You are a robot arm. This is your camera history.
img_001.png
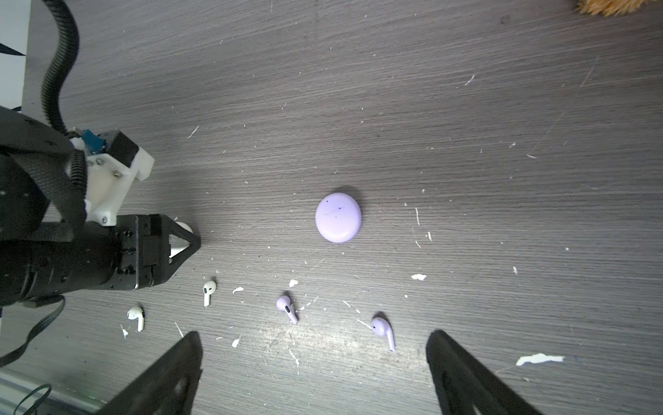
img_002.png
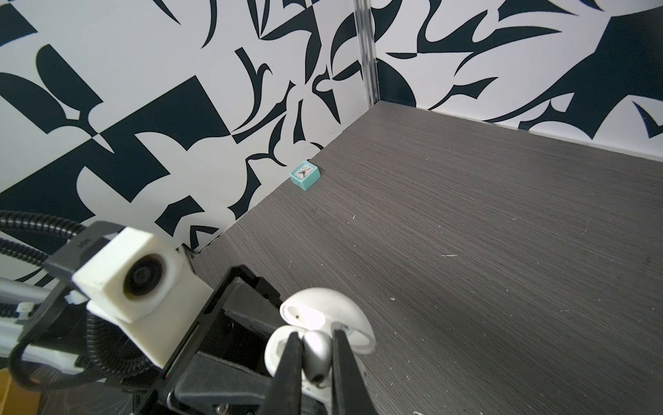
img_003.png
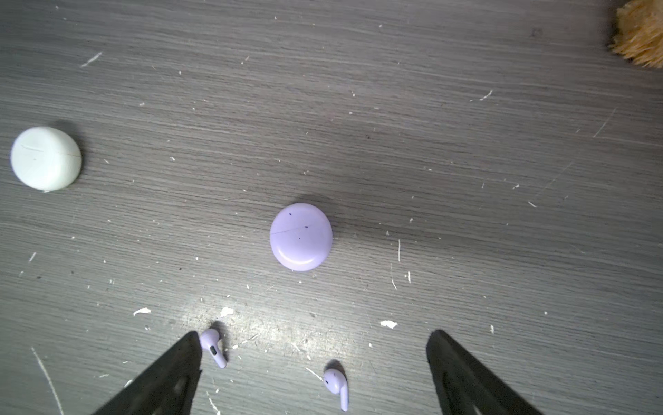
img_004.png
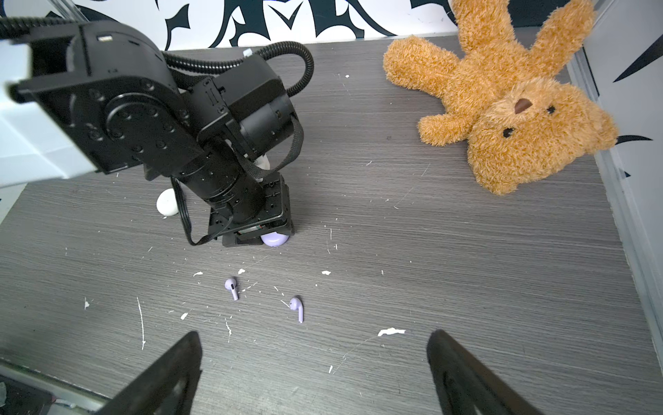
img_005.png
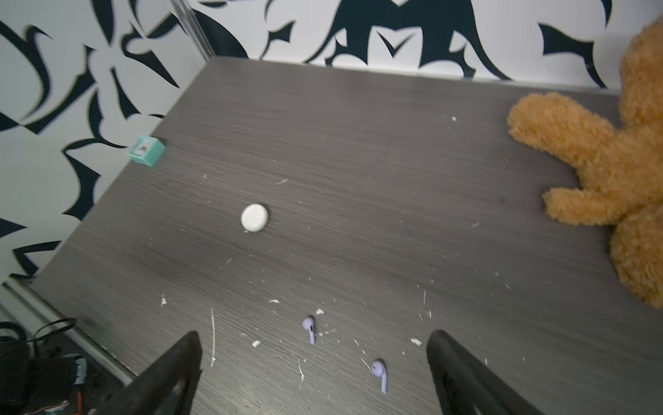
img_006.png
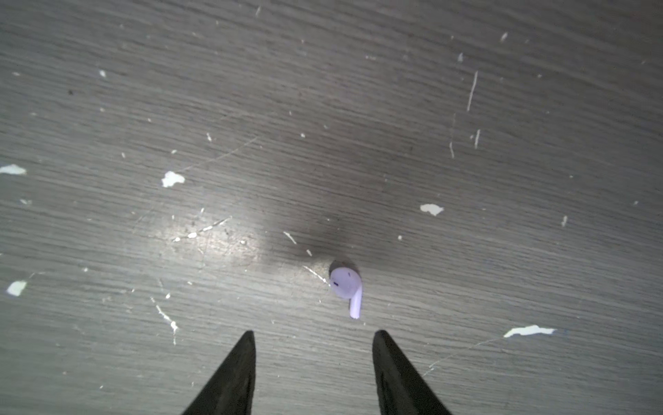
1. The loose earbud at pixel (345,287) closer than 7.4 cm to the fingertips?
Yes.
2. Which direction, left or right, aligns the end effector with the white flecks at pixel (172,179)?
Left.
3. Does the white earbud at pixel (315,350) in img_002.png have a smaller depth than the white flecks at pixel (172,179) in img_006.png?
Yes.
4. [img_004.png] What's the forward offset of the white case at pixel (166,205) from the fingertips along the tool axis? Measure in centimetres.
32.3 cm.
